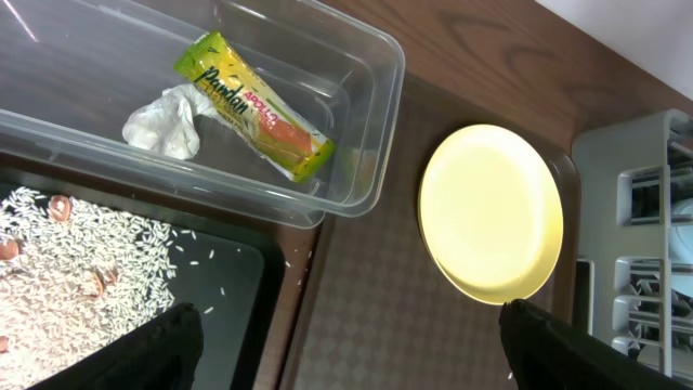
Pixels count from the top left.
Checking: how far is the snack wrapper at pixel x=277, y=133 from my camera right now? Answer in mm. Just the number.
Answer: 296
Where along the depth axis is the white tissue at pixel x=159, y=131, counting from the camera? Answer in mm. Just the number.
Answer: 246
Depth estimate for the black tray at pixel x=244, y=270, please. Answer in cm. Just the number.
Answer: 28.7
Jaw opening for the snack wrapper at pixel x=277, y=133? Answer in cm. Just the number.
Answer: 4.4
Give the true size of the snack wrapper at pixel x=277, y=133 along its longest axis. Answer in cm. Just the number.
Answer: 13.3
